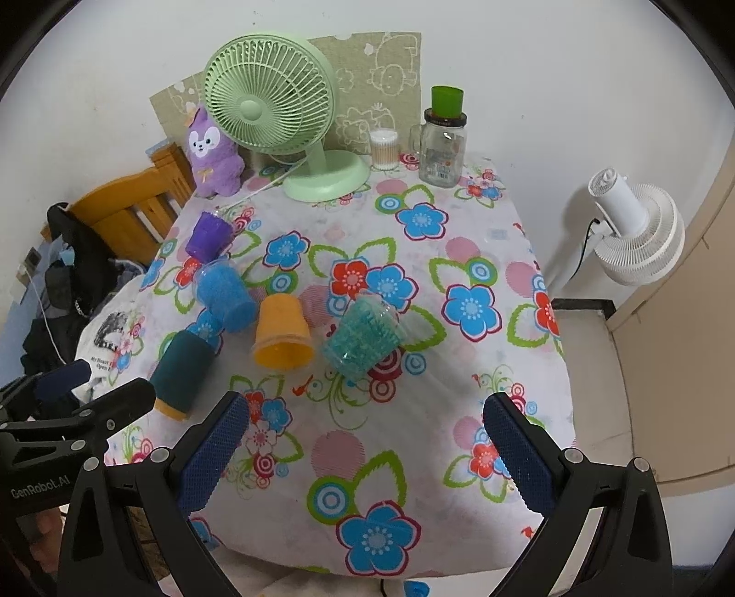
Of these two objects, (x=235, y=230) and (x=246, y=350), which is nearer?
(x=246, y=350)

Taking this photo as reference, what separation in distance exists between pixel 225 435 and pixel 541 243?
0.94 metres

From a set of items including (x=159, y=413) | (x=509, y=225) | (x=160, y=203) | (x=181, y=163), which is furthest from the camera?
(x=160, y=203)

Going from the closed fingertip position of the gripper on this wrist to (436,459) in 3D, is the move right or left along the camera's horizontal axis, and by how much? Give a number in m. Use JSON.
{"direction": "right", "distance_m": 0.074}

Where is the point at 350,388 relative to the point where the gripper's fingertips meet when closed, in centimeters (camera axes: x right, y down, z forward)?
(-1.7, 4.7, 18.3)

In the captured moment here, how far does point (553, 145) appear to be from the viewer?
46.5cm

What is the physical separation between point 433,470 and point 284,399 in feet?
0.61

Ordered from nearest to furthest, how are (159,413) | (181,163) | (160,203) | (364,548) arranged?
1. (364,548)
2. (159,413)
3. (181,163)
4. (160,203)

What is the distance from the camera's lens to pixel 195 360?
0.30m

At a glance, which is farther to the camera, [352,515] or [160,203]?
[160,203]

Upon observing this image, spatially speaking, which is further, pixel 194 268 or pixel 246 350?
pixel 194 268

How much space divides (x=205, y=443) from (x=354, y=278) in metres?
0.33

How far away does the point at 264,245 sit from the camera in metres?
0.44

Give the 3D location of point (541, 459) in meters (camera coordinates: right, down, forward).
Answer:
(0.052, 0.043, 0.064)

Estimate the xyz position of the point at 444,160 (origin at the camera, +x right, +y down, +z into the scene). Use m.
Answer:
(0.136, -0.264, 0.420)

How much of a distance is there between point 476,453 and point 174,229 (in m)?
0.69

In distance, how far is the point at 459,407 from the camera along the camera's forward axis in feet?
0.95

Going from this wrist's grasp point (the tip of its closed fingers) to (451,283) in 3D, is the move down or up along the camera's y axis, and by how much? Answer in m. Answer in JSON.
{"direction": "up", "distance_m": 0.078}

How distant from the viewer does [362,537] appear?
22.7 cm

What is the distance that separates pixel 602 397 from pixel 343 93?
1.45 m

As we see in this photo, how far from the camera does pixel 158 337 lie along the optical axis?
0.37 m

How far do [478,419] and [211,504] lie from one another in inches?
13.13

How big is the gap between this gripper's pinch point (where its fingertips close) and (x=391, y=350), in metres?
0.16

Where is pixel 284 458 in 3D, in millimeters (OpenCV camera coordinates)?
(-90, 160, 276)

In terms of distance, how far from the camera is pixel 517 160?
1.732 ft

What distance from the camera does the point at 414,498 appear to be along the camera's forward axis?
0.24 meters

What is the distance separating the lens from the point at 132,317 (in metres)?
0.40
